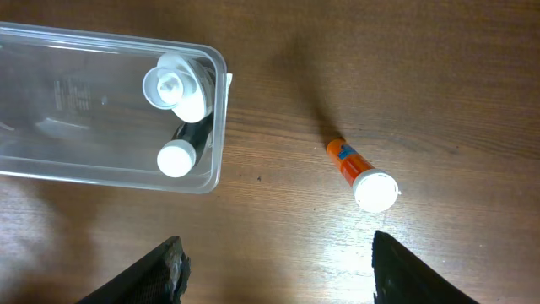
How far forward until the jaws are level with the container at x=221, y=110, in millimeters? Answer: 162
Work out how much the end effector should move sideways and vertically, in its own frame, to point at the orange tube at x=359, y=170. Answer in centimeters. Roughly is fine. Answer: right 8, then down 4
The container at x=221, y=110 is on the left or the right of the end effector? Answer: left
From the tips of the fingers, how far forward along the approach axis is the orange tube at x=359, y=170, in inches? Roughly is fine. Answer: 6
